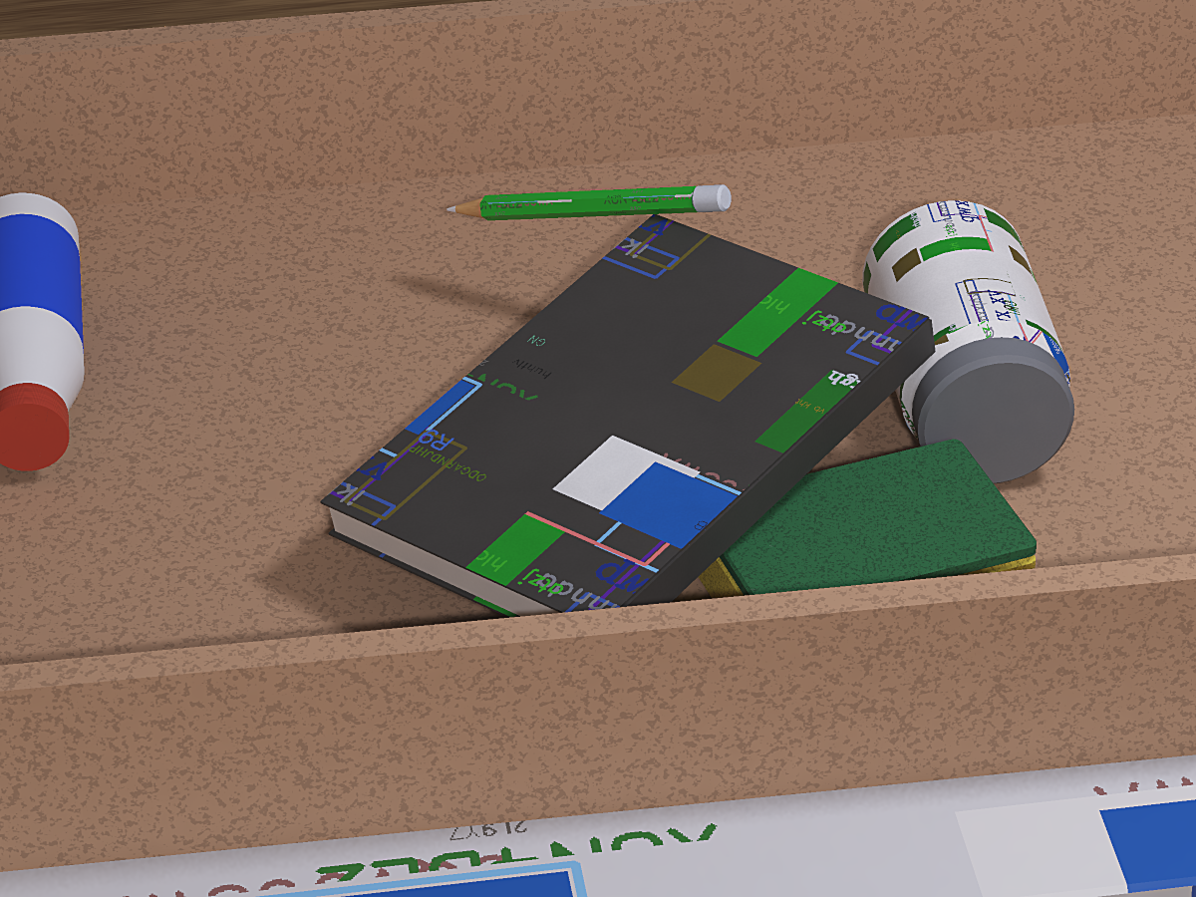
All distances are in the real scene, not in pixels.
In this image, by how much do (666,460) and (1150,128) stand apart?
0.358 m

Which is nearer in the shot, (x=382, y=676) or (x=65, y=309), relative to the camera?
(x=382, y=676)

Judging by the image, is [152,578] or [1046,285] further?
[1046,285]

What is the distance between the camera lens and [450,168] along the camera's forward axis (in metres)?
1.613

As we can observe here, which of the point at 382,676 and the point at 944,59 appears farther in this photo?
the point at 944,59

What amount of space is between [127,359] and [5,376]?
0.253 ft

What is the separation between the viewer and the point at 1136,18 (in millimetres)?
1612

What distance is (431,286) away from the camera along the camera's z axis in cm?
155.1

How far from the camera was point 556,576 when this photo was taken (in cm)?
133.5

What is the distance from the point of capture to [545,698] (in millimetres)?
1276

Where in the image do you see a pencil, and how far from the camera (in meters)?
(598, 203), 1.487 meters

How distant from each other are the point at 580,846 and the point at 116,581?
0.702ft

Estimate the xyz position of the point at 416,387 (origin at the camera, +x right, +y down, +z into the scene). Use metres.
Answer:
(-0.068, -0.023, 1.497)

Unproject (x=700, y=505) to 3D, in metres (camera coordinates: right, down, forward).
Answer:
(0.034, 0.019, 1.352)

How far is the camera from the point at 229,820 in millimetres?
1290

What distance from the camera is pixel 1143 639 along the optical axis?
4.244 feet

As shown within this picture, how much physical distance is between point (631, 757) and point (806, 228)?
34.7cm

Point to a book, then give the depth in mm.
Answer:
(630,428), 1389 mm

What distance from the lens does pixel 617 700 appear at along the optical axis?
1.281m
